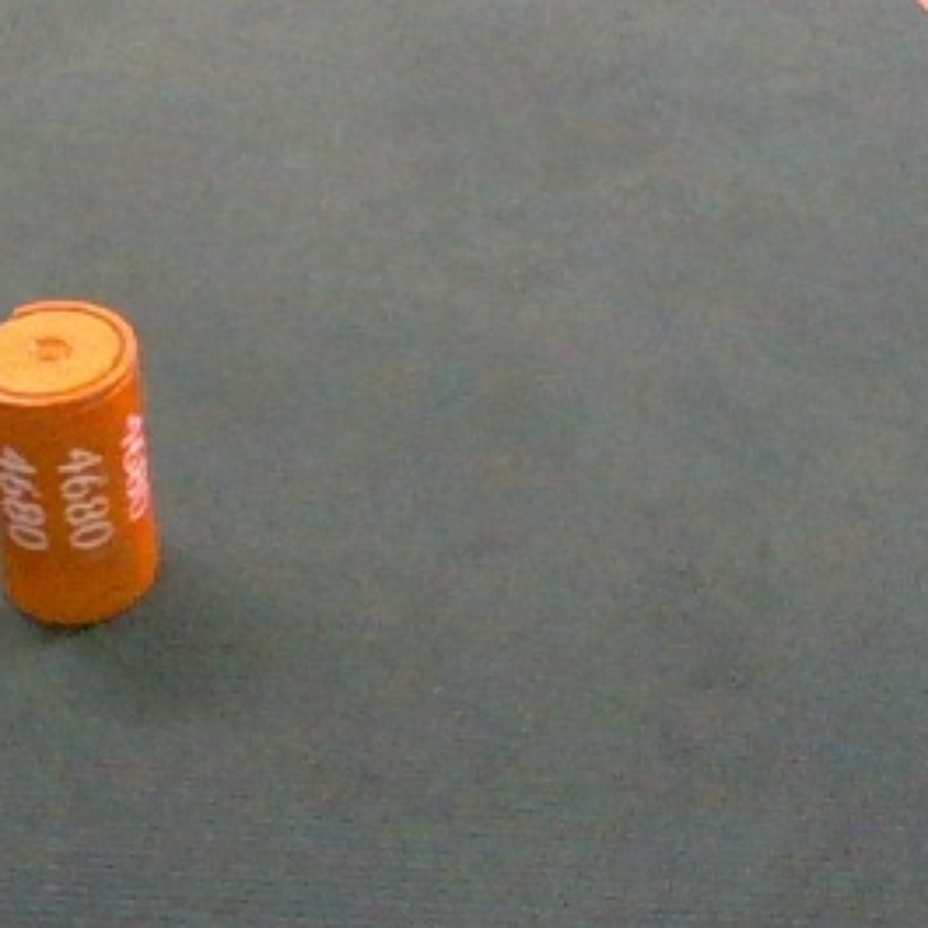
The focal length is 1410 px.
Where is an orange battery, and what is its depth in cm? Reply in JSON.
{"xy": [57, 400], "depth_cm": 35.8}
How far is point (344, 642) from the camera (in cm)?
39.6
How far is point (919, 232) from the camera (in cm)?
61.7
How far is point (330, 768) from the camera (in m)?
0.360
